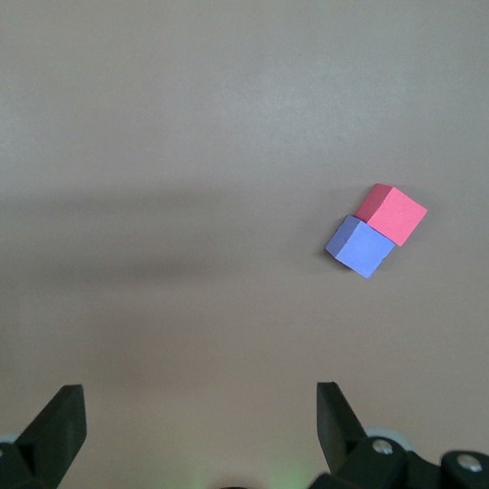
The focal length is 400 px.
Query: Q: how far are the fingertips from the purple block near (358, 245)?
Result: 0.419m
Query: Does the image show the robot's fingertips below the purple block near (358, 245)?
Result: yes
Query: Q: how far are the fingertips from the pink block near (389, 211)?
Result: 0.440m
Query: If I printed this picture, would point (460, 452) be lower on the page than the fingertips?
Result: yes
